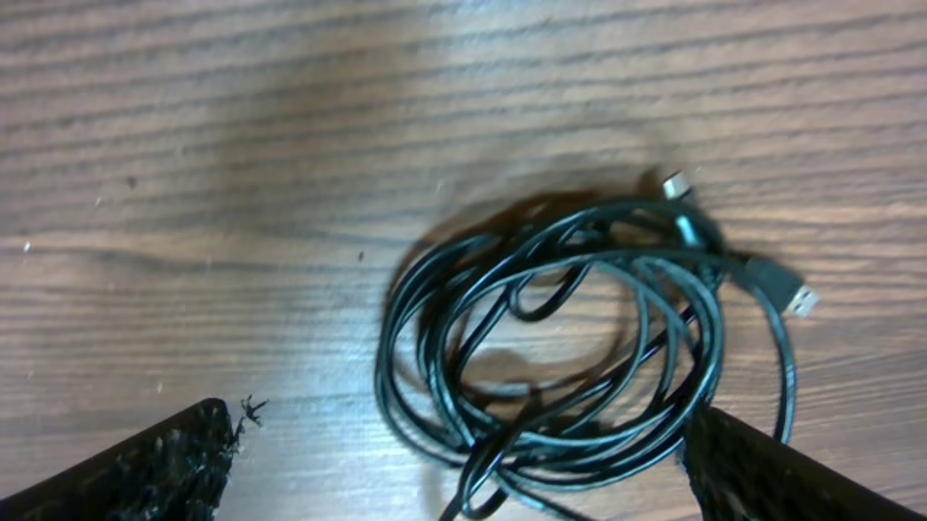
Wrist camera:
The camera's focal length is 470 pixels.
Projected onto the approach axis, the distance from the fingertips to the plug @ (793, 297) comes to 0.090 m.
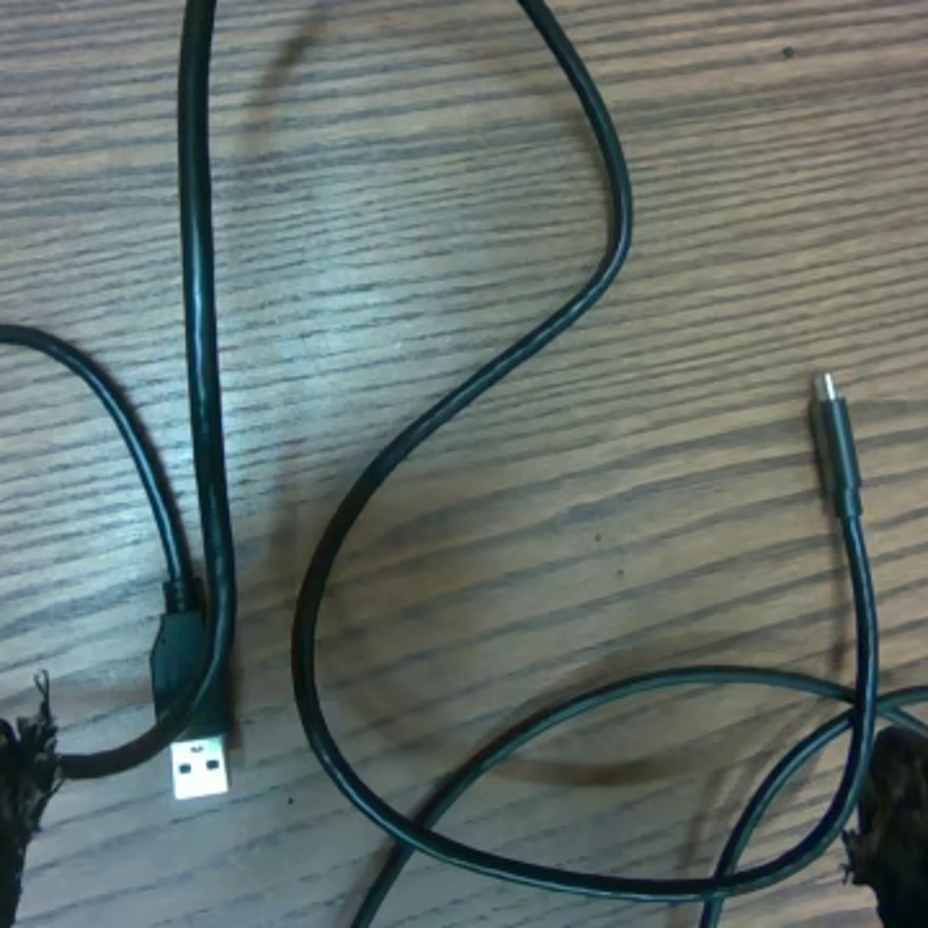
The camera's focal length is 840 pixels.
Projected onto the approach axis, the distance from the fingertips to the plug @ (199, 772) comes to 0.067 m.
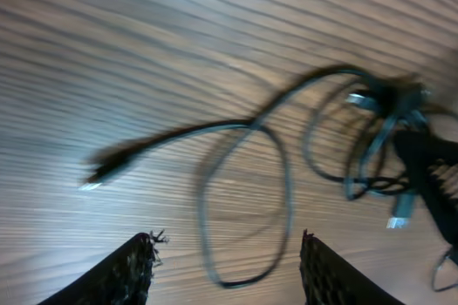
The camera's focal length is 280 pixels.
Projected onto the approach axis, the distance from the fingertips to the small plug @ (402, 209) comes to 0.113 m.
